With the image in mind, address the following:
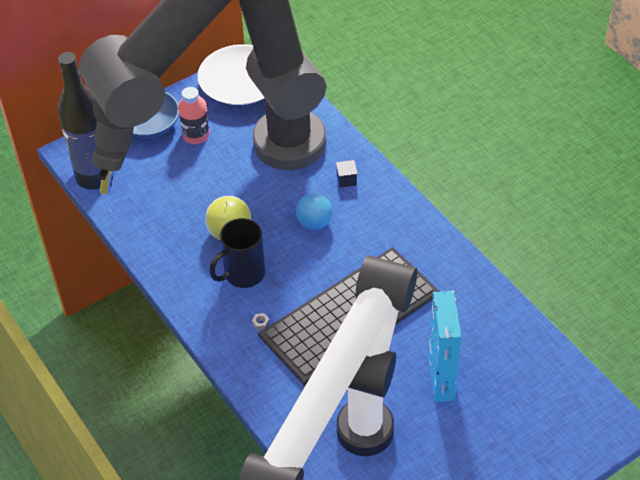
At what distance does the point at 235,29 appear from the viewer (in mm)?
2786

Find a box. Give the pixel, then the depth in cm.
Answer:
(444, 346), 198.8 cm

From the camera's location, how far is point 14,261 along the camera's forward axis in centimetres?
320.2

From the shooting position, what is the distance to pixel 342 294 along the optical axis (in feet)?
7.337

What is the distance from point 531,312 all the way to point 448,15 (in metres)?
1.712

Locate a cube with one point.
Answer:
(346, 174)

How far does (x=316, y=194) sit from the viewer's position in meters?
2.325

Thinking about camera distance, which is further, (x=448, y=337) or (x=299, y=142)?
(x=299, y=142)

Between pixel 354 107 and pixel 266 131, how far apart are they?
42.42 inches

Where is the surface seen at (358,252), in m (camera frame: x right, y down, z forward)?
(0.070, 0.023, 2.317)

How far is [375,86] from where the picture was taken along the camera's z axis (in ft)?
11.696

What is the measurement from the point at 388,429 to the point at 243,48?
37.14 inches

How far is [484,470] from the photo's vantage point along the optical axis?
2030 mm

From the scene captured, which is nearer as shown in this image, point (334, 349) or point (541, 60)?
point (334, 349)

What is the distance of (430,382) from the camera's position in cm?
213.7

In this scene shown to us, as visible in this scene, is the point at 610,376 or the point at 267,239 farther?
the point at 610,376

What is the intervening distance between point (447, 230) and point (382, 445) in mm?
480

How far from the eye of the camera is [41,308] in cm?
310.7

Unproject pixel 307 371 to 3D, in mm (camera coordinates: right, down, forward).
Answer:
(-21, 219, 2137)
